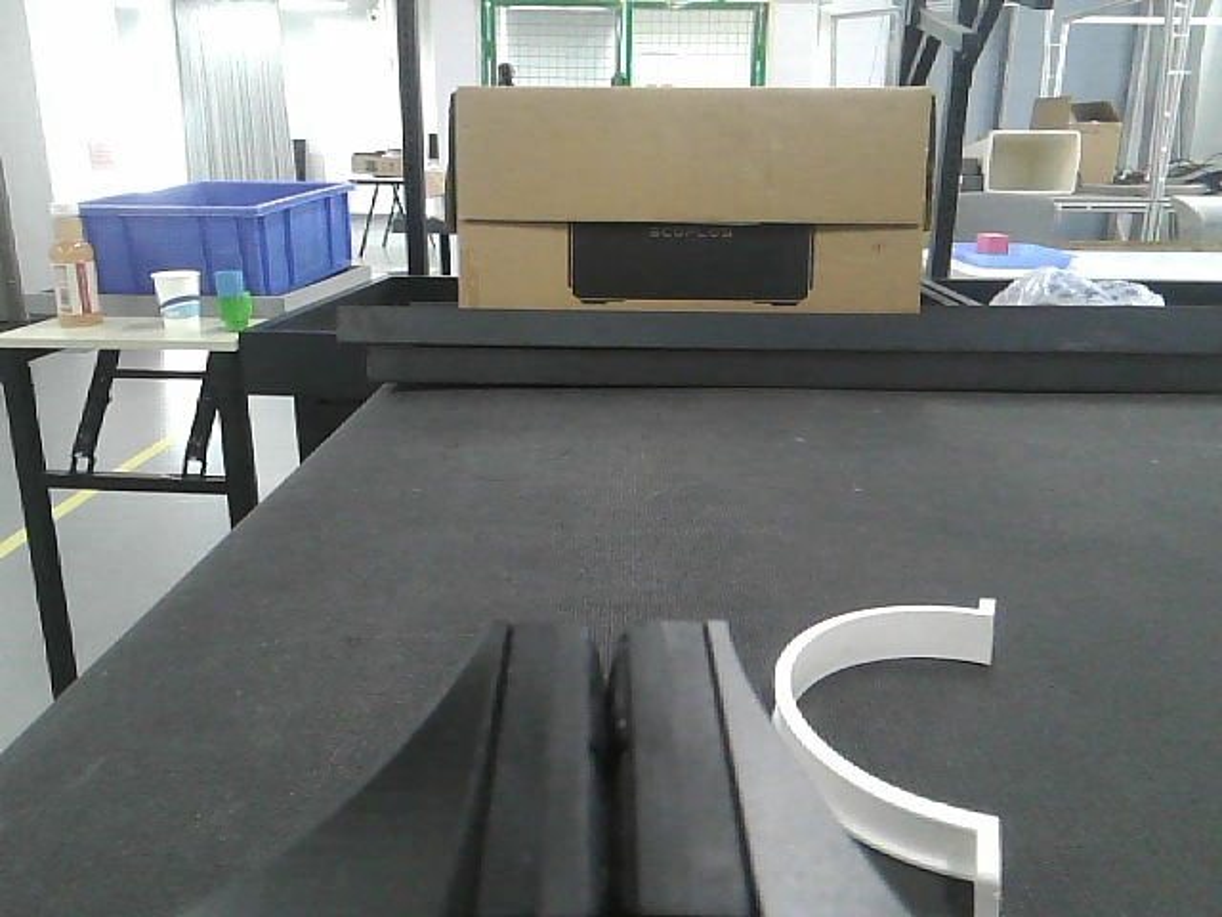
Operator: From the viewpoint of someone looking out from the camera, is the blue bin at x=281, y=234 on their right or left?
Options: right | left
Robot: left
Operator: If this photo were placed immediately to the right of another photo, would the blue bin at x=281, y=234 be closer to the join than to this photo's outer edge?
Options: no | yes
Robot: yes
